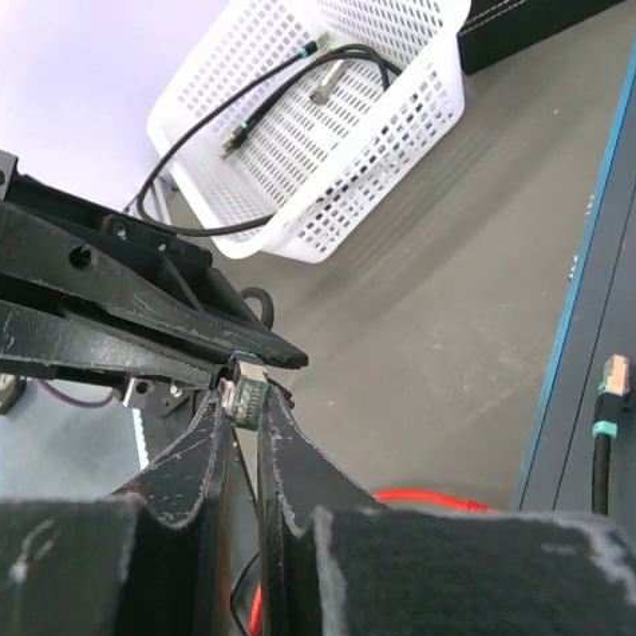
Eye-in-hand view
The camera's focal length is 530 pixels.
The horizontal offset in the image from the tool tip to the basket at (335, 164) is 5.9cm right.
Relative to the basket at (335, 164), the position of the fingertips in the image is lower.
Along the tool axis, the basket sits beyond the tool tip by 26.1cm.
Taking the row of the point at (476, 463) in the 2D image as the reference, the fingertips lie above it.
